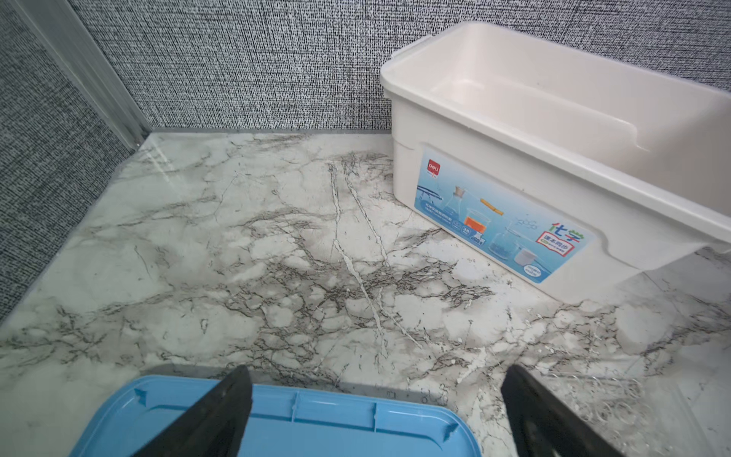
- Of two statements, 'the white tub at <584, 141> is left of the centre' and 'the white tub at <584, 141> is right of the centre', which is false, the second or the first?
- The first
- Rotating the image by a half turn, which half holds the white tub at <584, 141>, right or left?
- Left
